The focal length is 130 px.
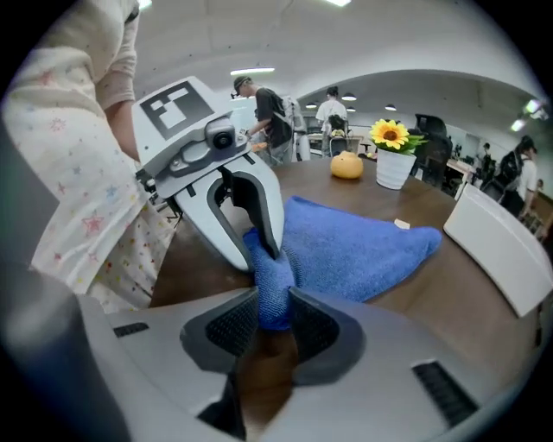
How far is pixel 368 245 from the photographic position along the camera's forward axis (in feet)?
0.496

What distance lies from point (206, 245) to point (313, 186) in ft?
0.923

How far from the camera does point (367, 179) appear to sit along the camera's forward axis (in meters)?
0.342

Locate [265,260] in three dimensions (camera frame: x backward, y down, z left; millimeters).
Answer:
(-121, 34, 10)

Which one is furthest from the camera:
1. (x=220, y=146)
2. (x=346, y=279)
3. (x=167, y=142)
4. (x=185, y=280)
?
(x=185, y=280)

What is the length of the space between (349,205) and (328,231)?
0.105 m

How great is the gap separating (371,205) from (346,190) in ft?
0.255

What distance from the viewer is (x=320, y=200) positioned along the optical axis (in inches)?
10.49

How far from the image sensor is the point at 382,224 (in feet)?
0.588

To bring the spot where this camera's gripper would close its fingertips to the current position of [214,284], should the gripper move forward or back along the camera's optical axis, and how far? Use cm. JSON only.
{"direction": "forward", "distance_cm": 3.6}

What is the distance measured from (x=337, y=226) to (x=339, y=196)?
4.79 inches

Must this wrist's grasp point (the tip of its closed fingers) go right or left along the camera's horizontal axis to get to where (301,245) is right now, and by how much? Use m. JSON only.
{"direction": "right", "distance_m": 0.039}

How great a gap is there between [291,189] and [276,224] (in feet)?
0.743

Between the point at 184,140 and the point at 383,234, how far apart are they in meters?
0.265

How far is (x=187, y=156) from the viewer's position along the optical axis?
96 millimetres

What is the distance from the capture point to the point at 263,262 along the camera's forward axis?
119 mm

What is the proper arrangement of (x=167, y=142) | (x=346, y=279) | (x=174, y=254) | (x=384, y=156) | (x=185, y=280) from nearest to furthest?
(x=167, y=142)
(x=346, y=279)
(x=185, y=280)
(x=174, y=254)
(x=384, y=156)

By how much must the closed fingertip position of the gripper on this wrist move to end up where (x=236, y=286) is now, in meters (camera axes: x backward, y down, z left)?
(-0.033, 0.018, 0.039)

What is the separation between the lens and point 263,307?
0.338 feet

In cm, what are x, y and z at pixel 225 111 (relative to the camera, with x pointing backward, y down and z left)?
(-9.5, -10.6, 4.8)

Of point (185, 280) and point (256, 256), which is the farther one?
point (185, 280)

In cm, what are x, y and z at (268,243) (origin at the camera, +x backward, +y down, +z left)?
(-12.0, 1.7, 0.7)

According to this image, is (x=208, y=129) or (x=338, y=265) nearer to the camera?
(x=208, y=129)

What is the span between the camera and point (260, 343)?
91mm

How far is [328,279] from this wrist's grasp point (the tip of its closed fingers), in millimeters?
73

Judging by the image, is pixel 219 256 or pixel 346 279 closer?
pixel 346 279

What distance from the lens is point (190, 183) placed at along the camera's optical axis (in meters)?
0.106
